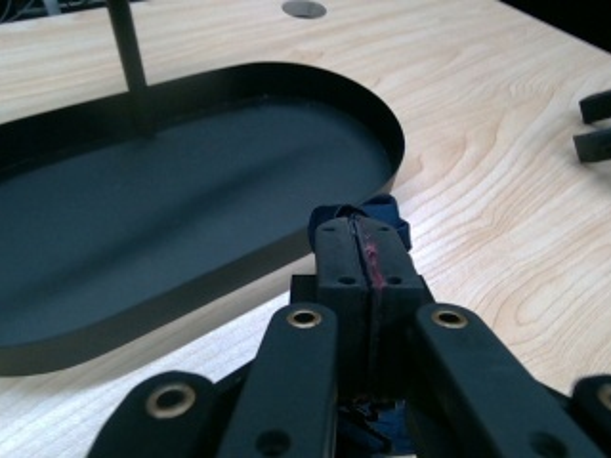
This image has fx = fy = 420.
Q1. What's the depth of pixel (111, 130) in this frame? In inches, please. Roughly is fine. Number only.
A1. 11

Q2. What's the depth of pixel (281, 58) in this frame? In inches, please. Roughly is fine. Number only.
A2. 15

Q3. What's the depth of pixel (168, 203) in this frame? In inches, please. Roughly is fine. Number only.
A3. 10

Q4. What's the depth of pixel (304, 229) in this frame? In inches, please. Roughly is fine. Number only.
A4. 9

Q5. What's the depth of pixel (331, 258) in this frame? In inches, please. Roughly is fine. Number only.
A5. 4

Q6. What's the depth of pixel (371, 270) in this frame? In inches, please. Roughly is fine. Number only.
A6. 3

